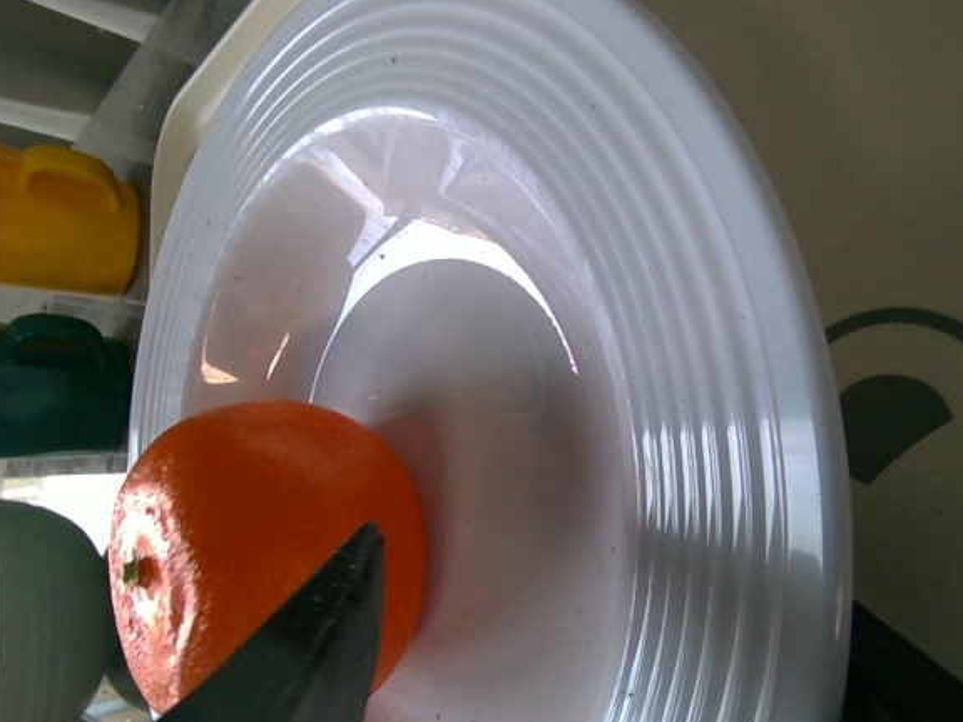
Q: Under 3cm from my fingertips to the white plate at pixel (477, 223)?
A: No.
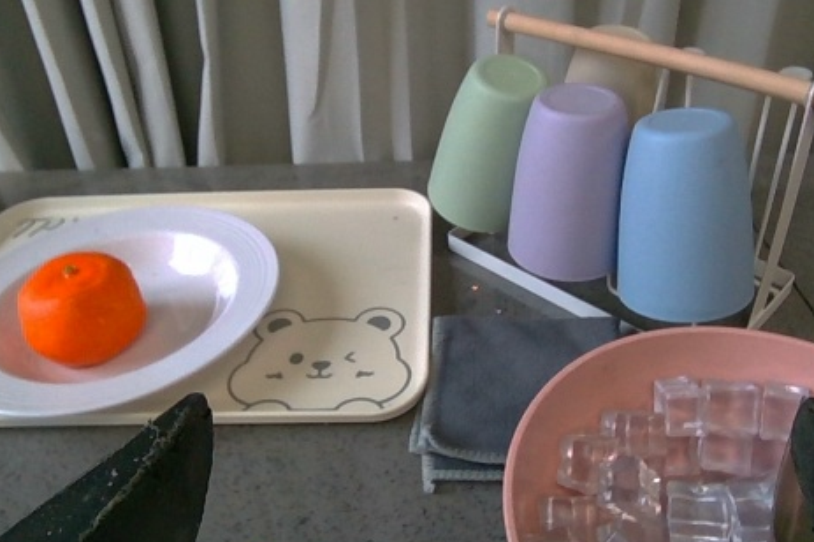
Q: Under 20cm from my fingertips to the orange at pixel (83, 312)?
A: No.
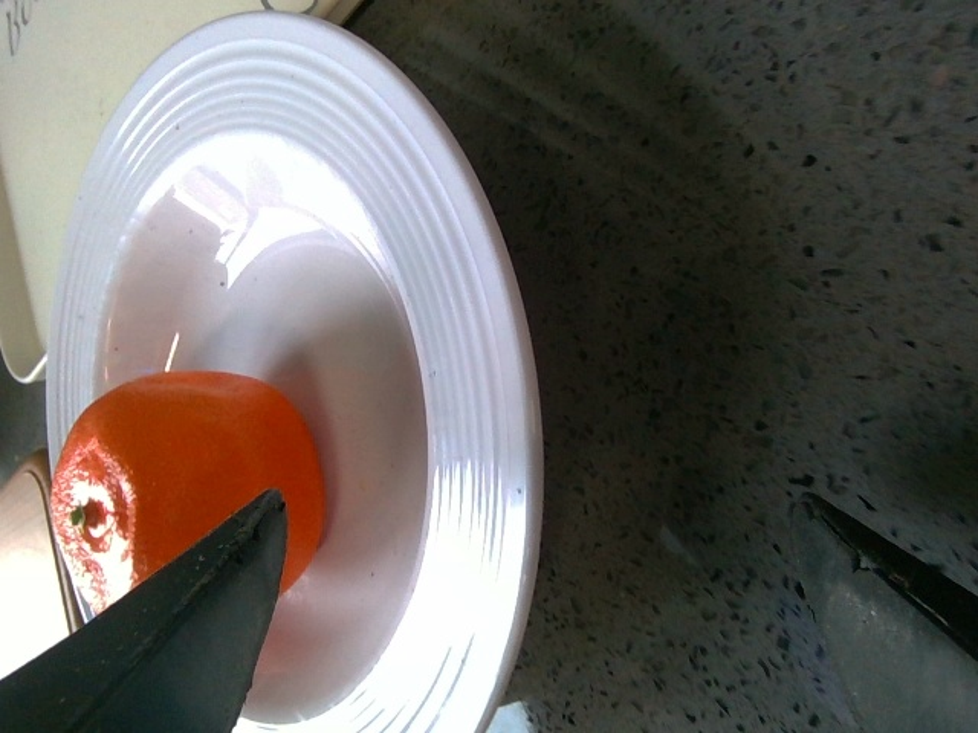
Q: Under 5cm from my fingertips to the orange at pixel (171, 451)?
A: No.
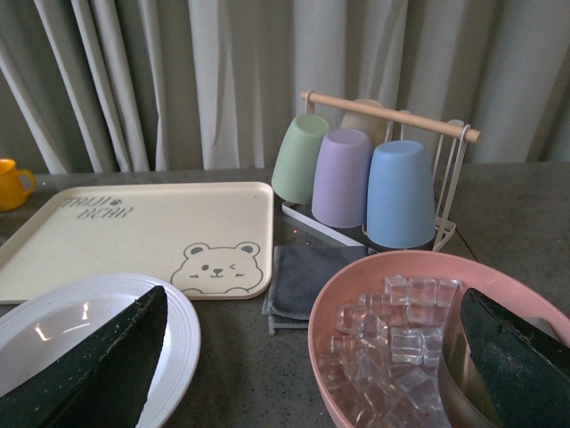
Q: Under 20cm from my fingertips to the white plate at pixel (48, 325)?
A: No.
